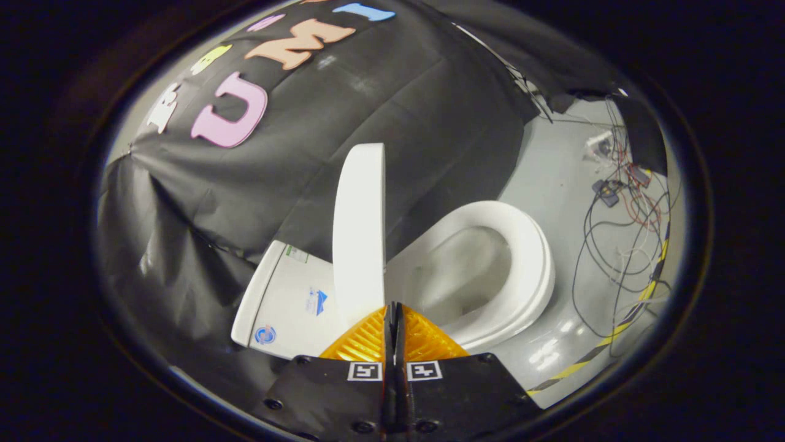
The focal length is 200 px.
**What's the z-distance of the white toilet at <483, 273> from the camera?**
About 40.7 cm.

